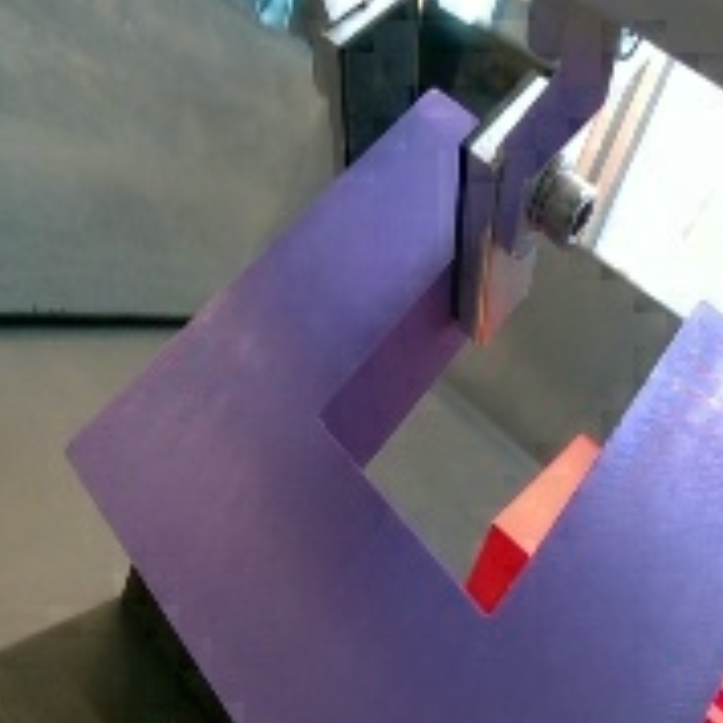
Who's farther from the camera here, pixel (335, 655) or pixel (387, 79)?
Answer:
pixel (387, 79)
Who's farther from the camera here, pixel (168, 50) or pixel (416, 233)?
Answer:
pixel (168, 50)
camera to pixel (50, 651) distance pls
Give it in millimeters.
Answer:
188 mm
Find the real distance, not the image one, between pixel (50, 651) and pixel (387, 83). Give it in millimeters.
Answer:
166 mm
